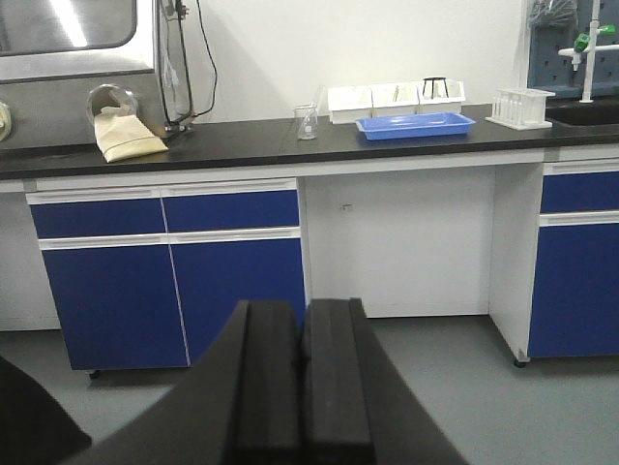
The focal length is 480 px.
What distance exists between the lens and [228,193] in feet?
4.429

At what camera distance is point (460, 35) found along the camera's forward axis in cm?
182.7

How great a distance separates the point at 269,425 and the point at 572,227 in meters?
1.457

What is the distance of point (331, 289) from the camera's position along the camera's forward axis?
182.3 centimetres

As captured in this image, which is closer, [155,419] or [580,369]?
[155,419]

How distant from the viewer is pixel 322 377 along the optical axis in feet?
0.271

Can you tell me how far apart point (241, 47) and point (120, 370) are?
1.292 metres

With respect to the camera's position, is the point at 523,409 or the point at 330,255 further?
the point at 330,255

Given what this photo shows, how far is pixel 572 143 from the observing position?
121.9 centimetres

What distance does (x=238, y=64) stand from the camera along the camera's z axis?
6.344ft

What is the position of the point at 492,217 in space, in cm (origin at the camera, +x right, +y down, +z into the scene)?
(69.9, -0.8, 167.0)

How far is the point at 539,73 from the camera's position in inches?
71.72

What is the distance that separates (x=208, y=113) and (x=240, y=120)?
0.136 metres

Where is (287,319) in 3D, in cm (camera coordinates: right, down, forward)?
(-0.1, 2.1, 10.2)

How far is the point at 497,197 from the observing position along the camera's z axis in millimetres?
1613

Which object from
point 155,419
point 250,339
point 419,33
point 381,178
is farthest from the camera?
point 419,33

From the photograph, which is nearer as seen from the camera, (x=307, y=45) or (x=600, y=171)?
(x=600, y=171)

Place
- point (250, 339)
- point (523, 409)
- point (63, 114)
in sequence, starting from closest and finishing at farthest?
point (250, 339), point (523, 409), point (63, 114)

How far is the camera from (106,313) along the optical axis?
1.505m

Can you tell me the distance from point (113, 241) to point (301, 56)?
1026 millimetres

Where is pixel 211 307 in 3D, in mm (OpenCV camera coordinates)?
(-247, 268, 1469)

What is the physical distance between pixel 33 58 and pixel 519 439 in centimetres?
171.6

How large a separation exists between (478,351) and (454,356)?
8.8cm
